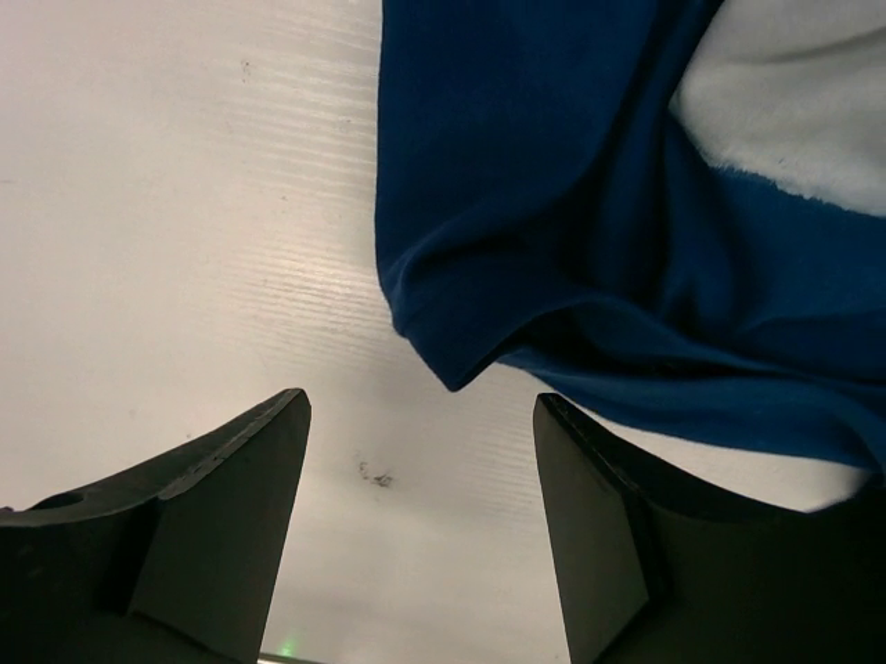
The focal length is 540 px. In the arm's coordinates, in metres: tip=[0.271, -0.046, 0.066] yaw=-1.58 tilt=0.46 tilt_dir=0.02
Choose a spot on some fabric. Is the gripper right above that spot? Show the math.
Fabric: pixel (564, 241)
Where the gripper would land: (425, 324)
Offset right in the image ≈ 0.044 m
Offset up in the image ≈ 0.036 m
Image right, in the arm's axes = (cos(yaw), sin(yaw)) = (cos(-1.58), sin(-1.58)) = (-0.009, -1.000)
Image up, in the arm's axes = (-sin(yaw), cos(yaw)) = (1.000, -0.009)
Move = offset right · image right + offset up · image up = 0.044 · (-0.009, -1.000) + 0.036 · (1.000, -0.009) = (0.036, -0.044) m
Target = tip + move = (0.271, -0.046) + (0.036, -0.044) = (0.307, -0.090) m
Distance to move = √(0.036² + (-0.044)²) = 0.057 m
Lined up (within 0.02 m)? 0.057 ≥ 0.02, so no
